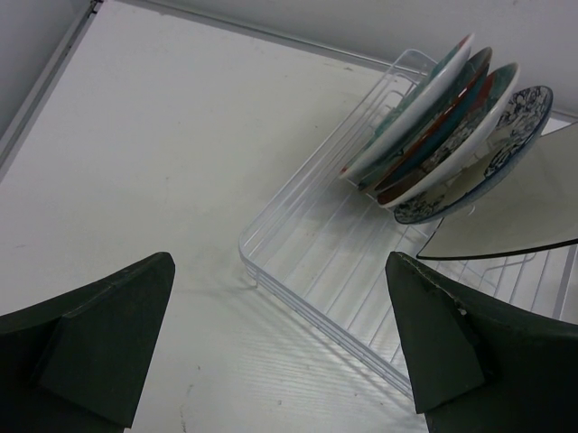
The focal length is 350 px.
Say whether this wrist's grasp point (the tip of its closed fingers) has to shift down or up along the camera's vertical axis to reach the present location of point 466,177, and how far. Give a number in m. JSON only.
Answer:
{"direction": "up", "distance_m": 0.062}

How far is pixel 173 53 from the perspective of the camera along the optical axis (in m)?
0.52

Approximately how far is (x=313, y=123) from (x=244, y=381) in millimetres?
359

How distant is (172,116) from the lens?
47.5 centimetres

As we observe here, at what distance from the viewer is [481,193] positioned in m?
0.32

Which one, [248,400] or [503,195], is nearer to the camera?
[248,400]

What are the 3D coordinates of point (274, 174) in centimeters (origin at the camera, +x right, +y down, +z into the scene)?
(-2.3, -6.3, 47.0)

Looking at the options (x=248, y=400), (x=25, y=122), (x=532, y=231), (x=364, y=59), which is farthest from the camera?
(x=364, y=59)

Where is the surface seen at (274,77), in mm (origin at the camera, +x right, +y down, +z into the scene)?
(-27, -224, 545)

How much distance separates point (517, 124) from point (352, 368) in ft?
1.02

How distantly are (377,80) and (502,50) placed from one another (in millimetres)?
227

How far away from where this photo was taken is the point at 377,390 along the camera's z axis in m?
0.38

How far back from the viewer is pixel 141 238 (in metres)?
0.40

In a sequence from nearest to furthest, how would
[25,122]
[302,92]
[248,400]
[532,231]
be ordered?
[532,231], [248,400], [25,122], [302,92]

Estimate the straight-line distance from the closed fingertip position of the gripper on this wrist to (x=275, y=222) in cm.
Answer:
29.3

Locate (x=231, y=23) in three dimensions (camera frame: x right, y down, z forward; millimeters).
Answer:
(-98, -326, 576)

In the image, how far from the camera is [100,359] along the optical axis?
3.70 inches

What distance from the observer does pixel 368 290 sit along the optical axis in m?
0.43

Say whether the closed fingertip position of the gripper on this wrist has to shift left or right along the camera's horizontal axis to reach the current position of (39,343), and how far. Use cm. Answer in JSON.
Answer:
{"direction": "left", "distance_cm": 4.6}

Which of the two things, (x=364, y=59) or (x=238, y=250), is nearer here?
(x=238, y=250)

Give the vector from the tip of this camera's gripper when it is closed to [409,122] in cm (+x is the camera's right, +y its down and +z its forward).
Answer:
(12.0, -11.2, 18.9)

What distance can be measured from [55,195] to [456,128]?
438 millimetres

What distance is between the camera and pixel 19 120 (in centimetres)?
43.3

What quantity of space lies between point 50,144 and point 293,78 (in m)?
0.35

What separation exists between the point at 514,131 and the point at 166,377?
0.43m

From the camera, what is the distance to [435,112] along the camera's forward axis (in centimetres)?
33.7

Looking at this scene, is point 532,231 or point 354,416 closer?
point 532,231
